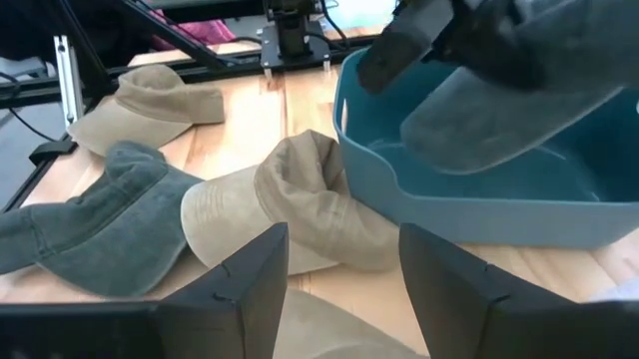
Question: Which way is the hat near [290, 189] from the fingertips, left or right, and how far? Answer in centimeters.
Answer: 3.5 cm left

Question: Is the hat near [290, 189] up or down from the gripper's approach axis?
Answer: Down

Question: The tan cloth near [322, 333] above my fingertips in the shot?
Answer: No

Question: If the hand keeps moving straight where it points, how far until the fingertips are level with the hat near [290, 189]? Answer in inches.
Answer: Approximately 6.1 in

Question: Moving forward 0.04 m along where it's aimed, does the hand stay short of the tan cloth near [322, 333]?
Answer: Yes

